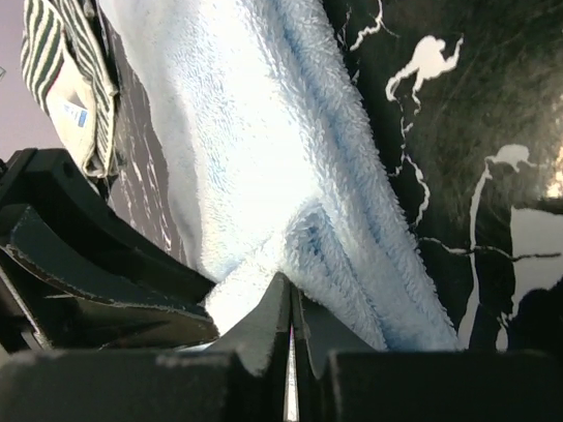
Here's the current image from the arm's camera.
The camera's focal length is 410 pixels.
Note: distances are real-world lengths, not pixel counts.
<question>Say how far the spot at pixel (418, 273) is from the spot at pixel (63, 136).</question>
<answer>Just about 55.4cm.</answer>
<question>Say how far the spot at pixel (359, 21) is from the spot at pixel (330, 36).</question>
<answer>Just about 1.0cm.</answer>
<question>Say how far the spot at pixel (373, 167) is from the spot at pixel (372, 245).</question>
<answer>Just about 2.2cm.</answer>
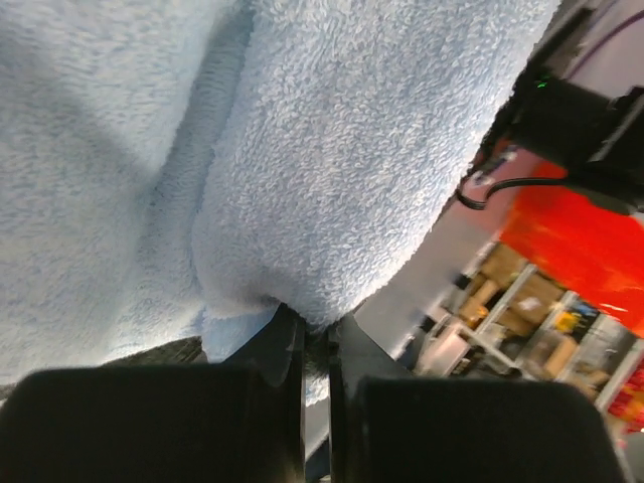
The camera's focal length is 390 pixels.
<question>Say how far the spot at pixel (236, 222) is from the spot at pixel (145, 21).</question>
<answer>Just about 5.4cm.</answer>
<question>Say how far the spot at pixel (326, 217) is from the spot at pixel (219, 39).</question>
<answer>Just about 5.2cm.</answer>
<question>Say how far the spot at pixel (391, 198) is from the spot at pixel (602, 225).</question>
<answer>Just about 53.0cm.</answer>
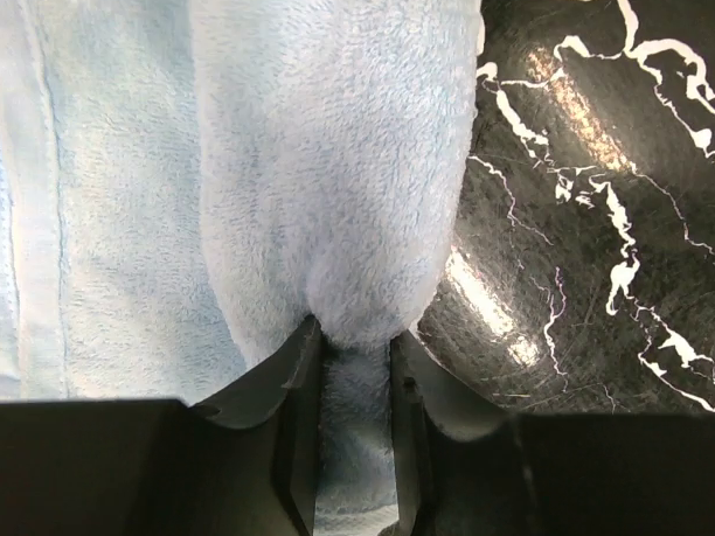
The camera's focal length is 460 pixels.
<question>Say how far the spot at pixel (500, 340) is from the spot at pixel (73, 350).</question>
<answer>Just about 15.1cm.</answer>
<question>Say how far the spot at pixel (518, 12) is from the spot at pixel (236, 76).</question>
<answer>Just about 10.1cm.</answer>
<question>Say how far the spot at pixel (278, 260) is from the spot at pixel (681, 242).</question>
<answer>Just about 15.1cm.</answer>
